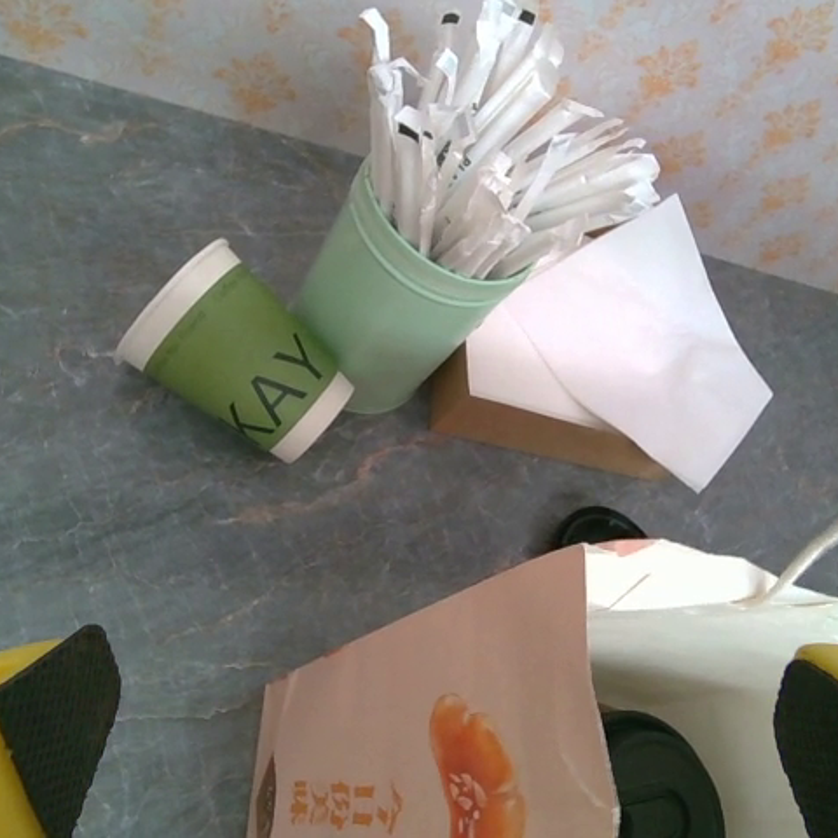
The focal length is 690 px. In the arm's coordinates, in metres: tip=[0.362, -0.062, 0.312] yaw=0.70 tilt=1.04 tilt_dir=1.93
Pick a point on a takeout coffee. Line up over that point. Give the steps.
Takeout coffee: pixel (660, 789)
Spot straight below the gripper: (145, 759)
Gap right in the picture ≈ 0.204 m
Gap up in the picture ≈ -0.015 m
Picture right, in the arm's axes = (cos(yaw), sin(yaw)) = (cos(0.70), sin(0.70)) = (0.765, 0.644)
Picture up, in the arm's axes = (-sin(yaw), cos(yaw)) = (-0.644, 0.765)
Move = gap right × picture right + gap up × picture up = 0.204 × (0.765, 0.644) + (-0.015) × (-0.644, 0.765) = (0.166, 0.120) m
Goal = tip + move = (0.362, -0.062) + (0.166, 0.120) = (0.528, 0.058) m
Distance to move = √(0.166² + 0.120²) = 0.205 m
Lined up before the move (within 0.02 m)? 0.205 ≥ 0.02, so no
